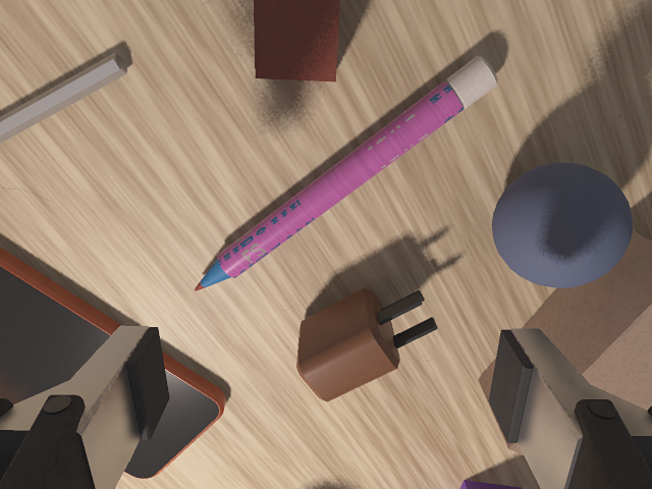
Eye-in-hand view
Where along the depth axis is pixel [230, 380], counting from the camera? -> ~21.4 cm
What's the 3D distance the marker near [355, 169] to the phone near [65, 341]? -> ~14.2 cm
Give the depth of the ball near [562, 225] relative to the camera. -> ~13.9 cm
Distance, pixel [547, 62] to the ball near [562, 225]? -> ~5.9 cm
